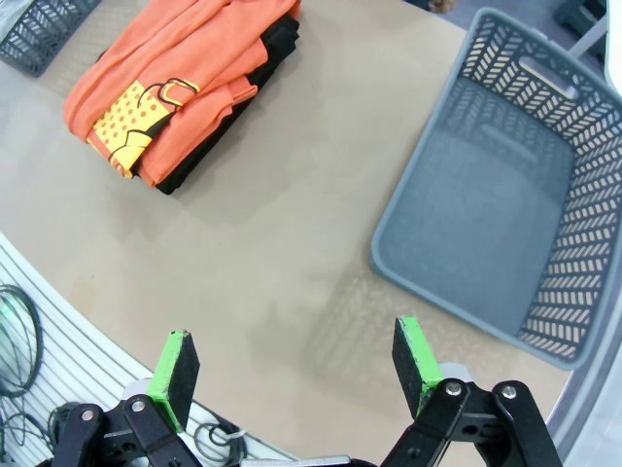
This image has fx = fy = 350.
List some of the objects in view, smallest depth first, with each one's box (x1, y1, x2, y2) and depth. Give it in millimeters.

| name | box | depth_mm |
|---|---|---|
| orange folded shirt | [64, 0, 299, 185] | 320 |
| gray plastic basket | [371, 9, 622, 369] | 371 |

